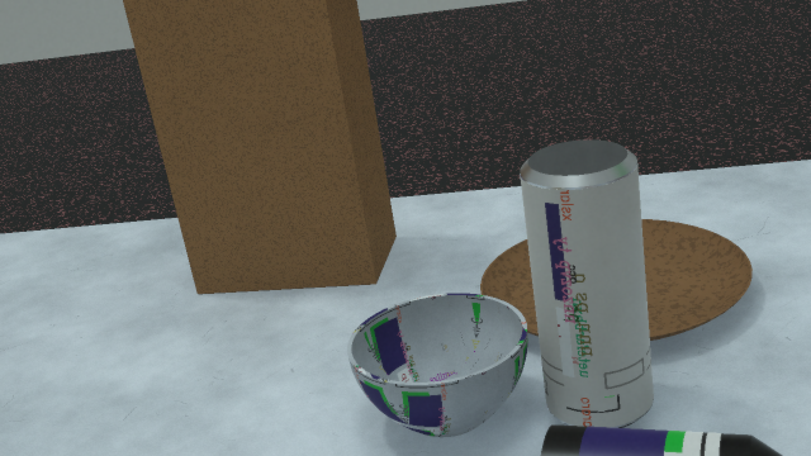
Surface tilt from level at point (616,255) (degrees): 90
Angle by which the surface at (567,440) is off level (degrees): 2
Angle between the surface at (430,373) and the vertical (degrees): 41
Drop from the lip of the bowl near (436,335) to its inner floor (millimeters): 44
